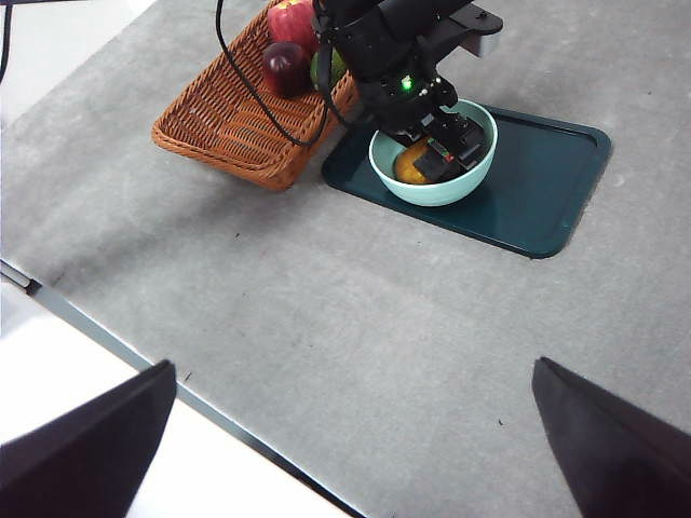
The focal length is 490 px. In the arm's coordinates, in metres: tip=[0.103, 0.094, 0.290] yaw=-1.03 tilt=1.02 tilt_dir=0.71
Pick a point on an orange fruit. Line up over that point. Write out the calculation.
Orange fruit: pixel (408, 167)
Where the gripper would land: below the picture
Offset right in the picture ≈ -0.006 m
Offset up in the picture ≈ 0.301 m
Picture right, in the arm's axes = (cos(yaw), sin(yaw)) = (cos(-1.03), sin(-1.03)) = (0.515, -0.857)
Picture up, in the arm's axes = (-sin(yaw), cos(yaw)) = (0.857, 0.515)
Move = offset right × picture right + offset up × picture up = -0.006 × (0.515, -0.857) + 0.301 × (0.857, 0.515) = (0.255, 0.160) m
Target = tip + move = (0.103, 0.094) + (0.255, 0.160) = (0.358, 0.254) m
Length of the move = √(0.255² + 0.160²) = 0.301 m
Lined up to begin with (within 0.02 m)? 0.301 ≥ 0.02, so no
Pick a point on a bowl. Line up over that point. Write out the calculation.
Bowl: pixel (432, 194)
Where the gripper would land: below the picture
Offset right in the picture ≈ 0.014 m
Offset up in the picture ≈ 0.260 m
Picture right, in the arm's axes = (cos(yaw), sin(yaw)) = (cos(-1.03), sin(-1.03)) = (0.515, -0.857)
Picture up, in the arm's axes = (-sin(yaw), cos(yaw)) = (0.857, 0.515)
Move = offset right × picture right + offset up × picture up = 0.014 × (0.515, -0.857) + 0.260 × (0.857, 0.515) = (0.230, 0.122) m
Target = tip + move = (0.103, 0.094) + (0.230, 0.122) = (0.333, 0.216) m
Length of the move = √(0.230² + 0.122²) = 0.260 m
Lined up to begin with (within 0.02 m)? 0.260 ≥ 0.02, so no
